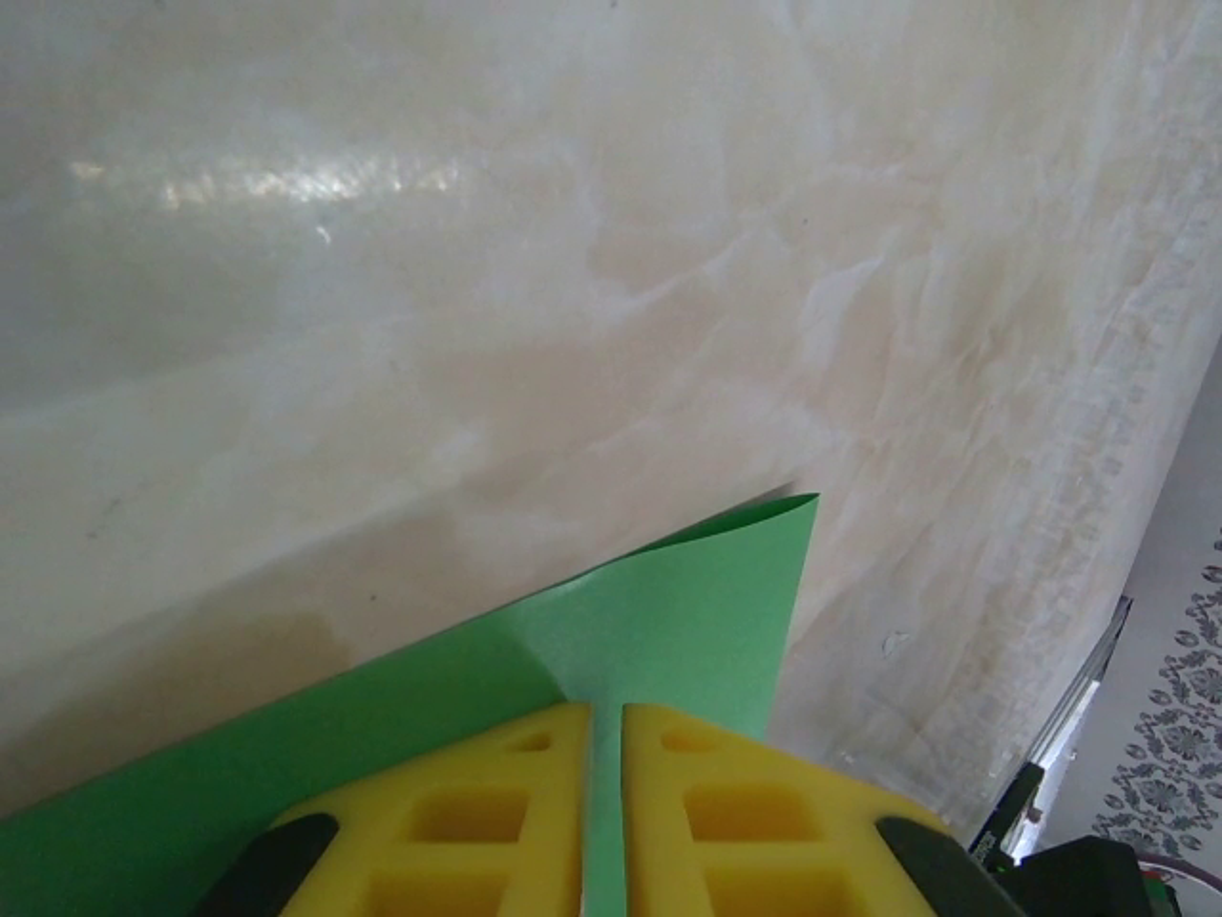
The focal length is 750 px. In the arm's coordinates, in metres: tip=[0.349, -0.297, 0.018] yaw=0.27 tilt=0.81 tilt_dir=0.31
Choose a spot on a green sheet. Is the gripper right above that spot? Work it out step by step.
Green sheet: at (676, 625)
Going straight down, the gripper lands at: (589, 728)
Error right in the picture ≈ 0.015 m
Error up in the picture ≈ 0.008 m
Picture right, in the arm's axes = (cos(yaw), sin(yaw)) = (cos(0.27), sin(0.27)) = (0.964, 0.267)
Picture up, in the arm's axes = (-sin(yaw), cos(yaw)) = (-0.267, 0.964)
Move = error right × picture right + error up × picture up = 0.015 × (0.964, 0.267) + 0.008 × (-0.267, 0.964) = (0.012, 0.012) m
New position = tip + move = (0.349, -0.297) + (0.012, 0.012) = (0.361, -0.285) m
Distance to move = √(0.012² + 0.012²) = 0.017 m
Lined up (within 0.02 m)? 0.017 < 0.02, so yes
